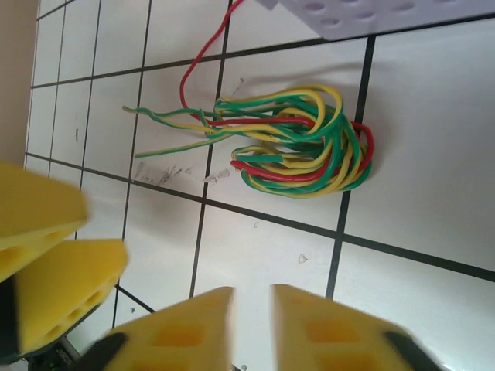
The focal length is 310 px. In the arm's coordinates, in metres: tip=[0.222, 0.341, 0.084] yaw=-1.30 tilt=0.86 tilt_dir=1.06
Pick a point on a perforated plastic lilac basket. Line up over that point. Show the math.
Perforated plastic lilac basket: pixel (336, 19)
Spot straight below the gripper: (348, 268)
Error right in the image: about 0.012 m (measured in the arm's xy plane; from this camera angle, the point appears left of the landing spot)
Error up in the image: about 0.110 m
Image right, in the arm's axes = (cos(yaw), sin(yaw)) = (cos(-1.30), sin(-1.30)) = (0.267, -0.964)
Image up, in the arm's axes = (-sin(yaw), cos(yaw)) = (0.964, 0.267)
Move = error right * image right + error up * image up = 0.012 * (0.267, -0.964) + 0.110 * (0.964, 0.267) = (0.109, 0.018) m
Target = tip + move = (0.222, 0.341) + (0.109, 0.018) = (0.331, 0.359) m
Distance to move = sqrt(0.109^2 + 0.018^2) = 0.110 m
Lined up before moving (within 0.02 m)? 0.110 >= 0.02, so no
